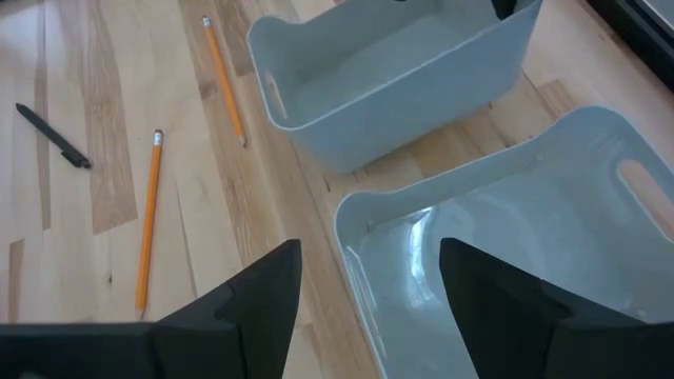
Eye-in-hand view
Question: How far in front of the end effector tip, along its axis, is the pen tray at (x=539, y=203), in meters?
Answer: 0.158 meters from the fingertips.

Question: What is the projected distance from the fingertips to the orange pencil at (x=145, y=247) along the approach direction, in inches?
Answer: 6.9 inches in the pointing direction.

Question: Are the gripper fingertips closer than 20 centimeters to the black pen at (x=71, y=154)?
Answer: no

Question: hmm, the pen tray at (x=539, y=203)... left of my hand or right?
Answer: Right, no doubt.

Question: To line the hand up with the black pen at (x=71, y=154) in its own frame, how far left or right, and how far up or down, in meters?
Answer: Shift 0.291 meters to the left and 0.032 meters down.

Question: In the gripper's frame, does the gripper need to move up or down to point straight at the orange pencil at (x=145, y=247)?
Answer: Shift down.

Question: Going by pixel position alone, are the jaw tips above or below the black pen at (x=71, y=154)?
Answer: In the 2D image, the jaw tips are below the black pen at (x=71, y=154).

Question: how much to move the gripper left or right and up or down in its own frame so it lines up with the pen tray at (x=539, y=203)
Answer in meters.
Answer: The in-plane displacement from the gripper axis to the pen tray at (x=539, y=203) amounts to 0.152 meters to the right and 0.049 meters down.

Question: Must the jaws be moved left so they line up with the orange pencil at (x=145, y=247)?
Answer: yes

